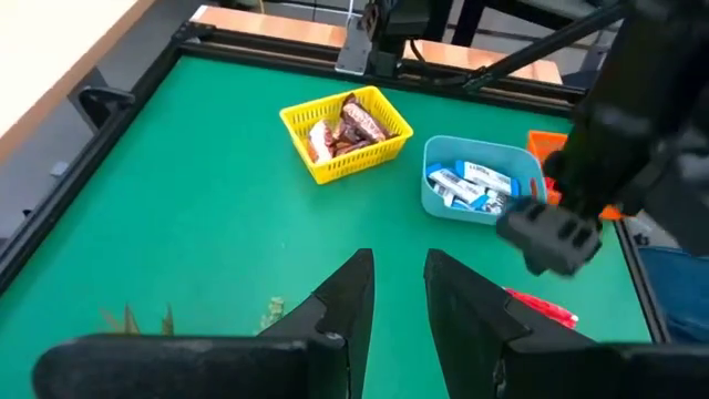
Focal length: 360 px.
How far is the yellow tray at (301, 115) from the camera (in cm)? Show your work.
Actual size ≈ 11.6 cm
Edge pixels: (336, 95), (362, 169)
Size in pixels = √((362 - 336)² + (169 - 95)²) = 78 px
Depth = focal length × actual size / size in pixels = 360 × 11.6 / 78 = 53.5 cm
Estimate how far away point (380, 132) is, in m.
0.498
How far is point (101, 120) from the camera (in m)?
0.540
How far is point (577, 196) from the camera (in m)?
0.245
